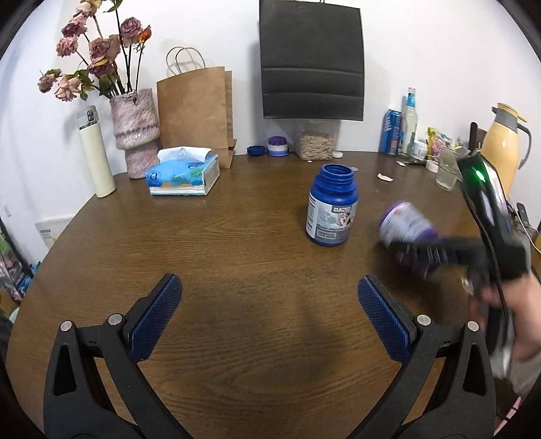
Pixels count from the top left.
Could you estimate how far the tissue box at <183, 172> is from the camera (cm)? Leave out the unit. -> 36.7
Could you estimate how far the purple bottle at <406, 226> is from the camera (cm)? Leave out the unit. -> 22.6
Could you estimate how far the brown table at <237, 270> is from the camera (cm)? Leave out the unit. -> 24.2
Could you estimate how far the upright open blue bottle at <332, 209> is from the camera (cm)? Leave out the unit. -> 24.0
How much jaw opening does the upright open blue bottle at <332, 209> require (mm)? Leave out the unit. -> 62
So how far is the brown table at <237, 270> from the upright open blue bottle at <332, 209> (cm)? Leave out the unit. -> 13.5
